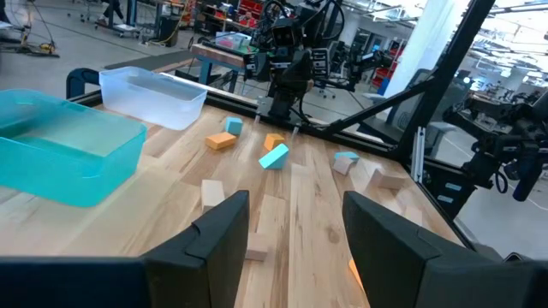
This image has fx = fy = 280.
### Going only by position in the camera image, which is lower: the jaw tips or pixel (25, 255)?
Pixel (25, 255) is lower in the camera image.

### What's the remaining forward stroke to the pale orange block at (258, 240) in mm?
177 mm more.

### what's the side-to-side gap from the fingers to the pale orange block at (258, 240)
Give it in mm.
Looks like 32 mm left.

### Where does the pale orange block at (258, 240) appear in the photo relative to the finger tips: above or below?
In the photo, the pale orange block at (258, 240) is below the finger tips.

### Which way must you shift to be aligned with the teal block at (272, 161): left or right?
Left, I think.

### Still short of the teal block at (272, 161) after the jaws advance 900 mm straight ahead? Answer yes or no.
No

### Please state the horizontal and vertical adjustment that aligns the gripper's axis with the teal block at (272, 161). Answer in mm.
It's 17 mm left and 128 mm down.

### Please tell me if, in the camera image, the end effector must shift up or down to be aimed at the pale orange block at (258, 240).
Direction: down.

